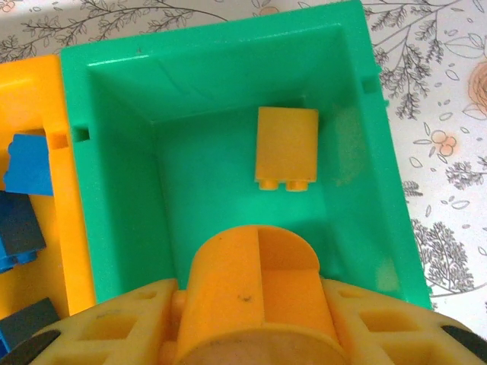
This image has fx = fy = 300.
Query: Left or right in the image: which way should the orange bin seen at (33, 108) be moved to line up with the gripper?
A. right B. left
Result: A
Query: Is the blue brick seen at (27, 176) to the right of the tool center point of the end effector?
A. No B. Yes
Result: A
Query: Tell me if the blue brick seen at (27, 176) is up or down from the orange bin seen at (33, 108) in this photo.
A. down B. up
Result: A
Query: fingertips short of the orange bin seen at (33, 108) after moving the gripper 110 millimetres forward?
A. Yes B. No
Result: B
